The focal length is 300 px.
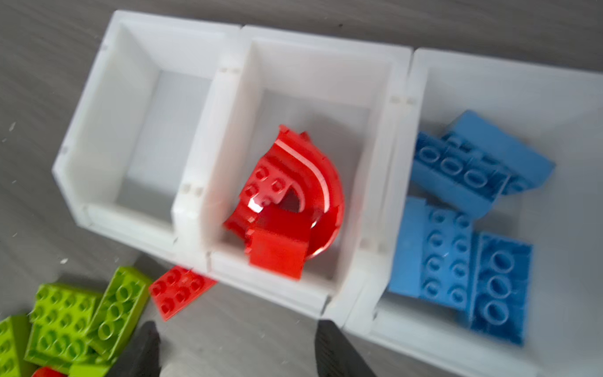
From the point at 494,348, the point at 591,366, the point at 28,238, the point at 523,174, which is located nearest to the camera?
the point at 591,366

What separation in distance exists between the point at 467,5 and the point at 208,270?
32.2cm

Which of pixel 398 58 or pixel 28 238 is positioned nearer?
pixel 398 58

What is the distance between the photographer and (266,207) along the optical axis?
8.88 inches

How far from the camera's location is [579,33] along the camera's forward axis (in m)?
0.30

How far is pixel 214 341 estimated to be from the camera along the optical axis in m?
0.26

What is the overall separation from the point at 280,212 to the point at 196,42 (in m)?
0.15

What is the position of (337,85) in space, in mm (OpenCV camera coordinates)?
(27, -80, 252)

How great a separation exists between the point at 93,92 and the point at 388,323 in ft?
0.89

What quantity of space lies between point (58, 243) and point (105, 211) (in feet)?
0.33

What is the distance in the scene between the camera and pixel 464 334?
22.2cm

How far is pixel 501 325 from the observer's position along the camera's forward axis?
9.31 inches

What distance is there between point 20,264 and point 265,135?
11.44 inches

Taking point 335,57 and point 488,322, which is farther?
point 488,322

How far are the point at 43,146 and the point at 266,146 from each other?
0.26 m

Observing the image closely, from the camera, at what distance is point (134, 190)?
0.903 feet

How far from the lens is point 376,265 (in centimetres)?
18.6

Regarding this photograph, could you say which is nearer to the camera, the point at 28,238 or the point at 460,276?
the point at 460,276

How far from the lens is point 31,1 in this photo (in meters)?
0.32

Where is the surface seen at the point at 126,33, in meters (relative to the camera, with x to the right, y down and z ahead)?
(-0.154, -0.129, 0.229)

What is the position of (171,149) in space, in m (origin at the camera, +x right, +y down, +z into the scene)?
(-0.133, -0.037, 0.281)

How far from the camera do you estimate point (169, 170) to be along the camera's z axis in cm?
27.8

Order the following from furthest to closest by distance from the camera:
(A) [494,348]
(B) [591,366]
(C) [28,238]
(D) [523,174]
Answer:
(C) [28,238], (D) [523,174], (A) [494,348], (B) [591,366]
